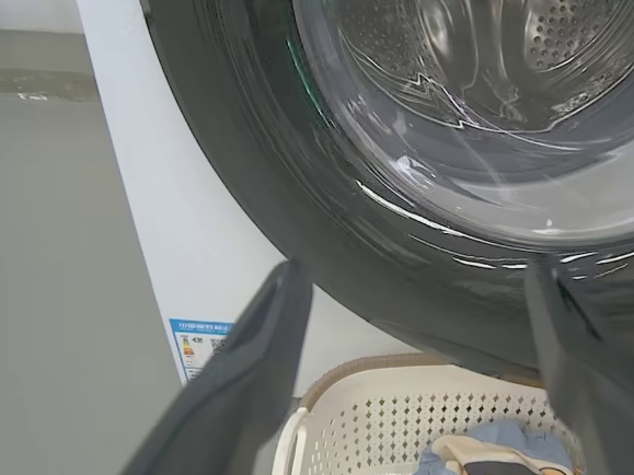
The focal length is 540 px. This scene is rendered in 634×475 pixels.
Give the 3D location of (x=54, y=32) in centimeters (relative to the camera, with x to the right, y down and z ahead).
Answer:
(-63.6, -50.5, 142.4)

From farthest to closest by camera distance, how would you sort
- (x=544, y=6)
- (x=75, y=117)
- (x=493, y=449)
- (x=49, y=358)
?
1. (x=75, y=117)
2. (x=49, y=358)
3. (x=493, y=449)
4. (x=544, y=6)

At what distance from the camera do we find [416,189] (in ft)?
1.41

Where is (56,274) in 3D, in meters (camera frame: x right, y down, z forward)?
(-0.345, 0.047, 0.826)

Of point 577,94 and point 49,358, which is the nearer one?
point 577,94

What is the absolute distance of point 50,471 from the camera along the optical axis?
1.961ft

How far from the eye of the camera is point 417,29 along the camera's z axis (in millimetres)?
394

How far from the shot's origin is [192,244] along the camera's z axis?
0.50m

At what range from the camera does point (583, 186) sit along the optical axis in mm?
421

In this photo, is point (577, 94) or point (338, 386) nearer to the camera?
point (577, 94)

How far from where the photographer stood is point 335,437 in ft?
1.71

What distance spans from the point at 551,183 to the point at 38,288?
0.68m

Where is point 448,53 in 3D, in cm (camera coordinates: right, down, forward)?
(10.1, -14.3, 40.2)

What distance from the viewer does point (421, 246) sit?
0.43 meters

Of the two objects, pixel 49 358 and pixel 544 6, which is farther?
pixel 49 358

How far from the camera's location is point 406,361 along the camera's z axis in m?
0.50

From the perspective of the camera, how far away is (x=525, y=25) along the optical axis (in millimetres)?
379

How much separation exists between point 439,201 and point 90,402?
1.477 feet

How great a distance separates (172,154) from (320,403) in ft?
0.77

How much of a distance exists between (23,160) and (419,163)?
87.9cm

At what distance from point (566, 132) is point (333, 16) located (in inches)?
8.22

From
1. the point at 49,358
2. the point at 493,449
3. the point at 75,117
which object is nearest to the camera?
the point at 493,449

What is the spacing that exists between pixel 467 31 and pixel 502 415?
36.5 cm
